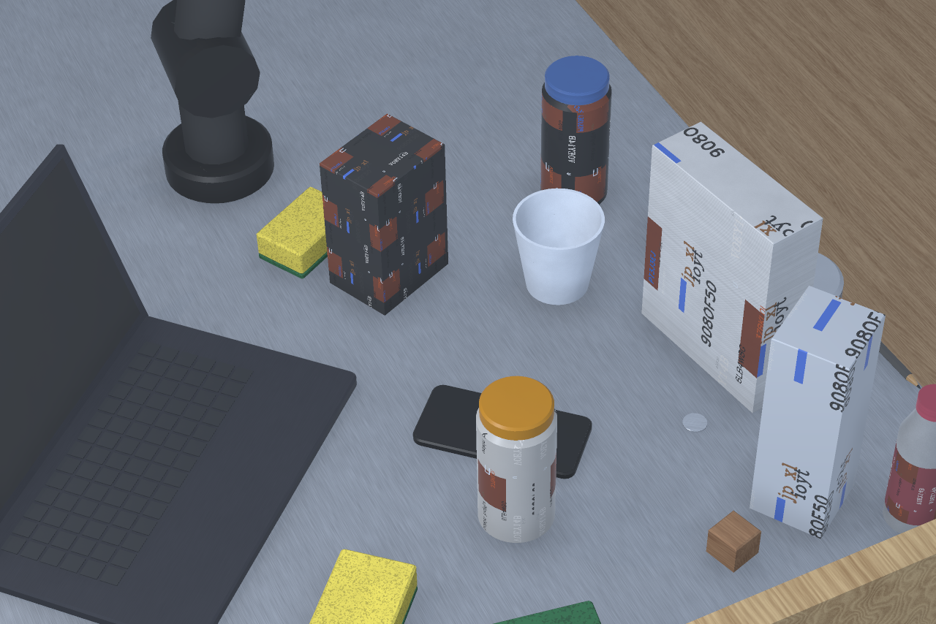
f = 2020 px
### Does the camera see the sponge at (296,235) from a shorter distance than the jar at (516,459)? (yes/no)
no

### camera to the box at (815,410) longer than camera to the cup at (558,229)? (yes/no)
no

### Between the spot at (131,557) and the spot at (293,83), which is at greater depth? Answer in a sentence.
I think the spot at (293,83).

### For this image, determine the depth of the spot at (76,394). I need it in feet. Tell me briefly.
Roughly 5.9 feet.

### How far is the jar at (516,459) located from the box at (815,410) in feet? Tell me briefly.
Roughly 0.8 feet in a straight line.

